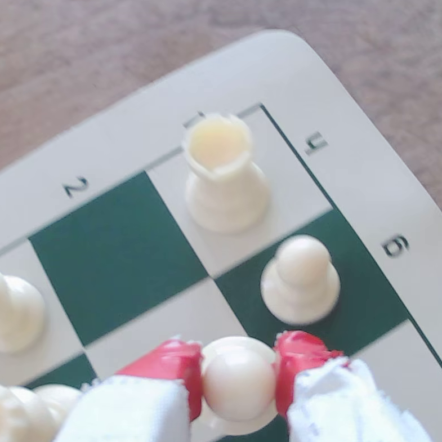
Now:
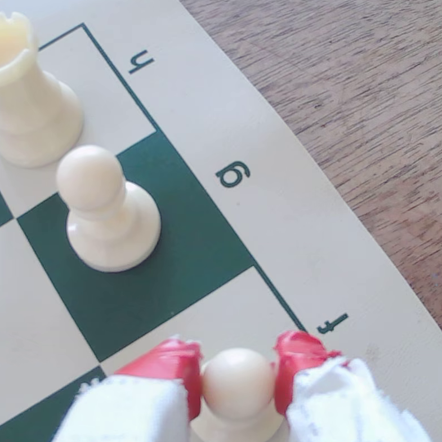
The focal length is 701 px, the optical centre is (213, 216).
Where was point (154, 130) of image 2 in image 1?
[331, 207]
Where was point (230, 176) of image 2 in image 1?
[393, 247]
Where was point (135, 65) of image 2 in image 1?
[311, 146]
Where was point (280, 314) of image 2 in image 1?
[428, 357]
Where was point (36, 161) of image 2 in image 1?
[230, 229]
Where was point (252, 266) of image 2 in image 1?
[408, 319]
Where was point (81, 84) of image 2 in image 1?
[263, 160]
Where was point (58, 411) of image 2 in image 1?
[255, 440]
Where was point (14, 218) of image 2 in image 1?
[210, 277]
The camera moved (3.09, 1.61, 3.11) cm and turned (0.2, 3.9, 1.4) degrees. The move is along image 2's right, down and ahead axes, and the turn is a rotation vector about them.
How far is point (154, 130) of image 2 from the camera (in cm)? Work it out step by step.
Same point in image 1: (331, 207)
Lens distortion: small
Corrected for the turn = (331, 207) rotated by (-0.2, -3.9, -1.4) degrees = (282, 207)
Shift in x = 282 - 154 = 128 px
Pixels from centre = 282 - 213 = 69 px
Depth = (focal length × move right - pixels from centre × move ahead) / shift = (701 × 3.09 - 69 × 3.11) / 128 = (2166.09 - 214.59) / 128 = 1951.5 / 128 = 15.2 cm
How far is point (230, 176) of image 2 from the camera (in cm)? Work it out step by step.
Same point in image 1: (393, 247)
Lens distortion: too large to triangulate
Depth by eye ≈ 14.6 cm
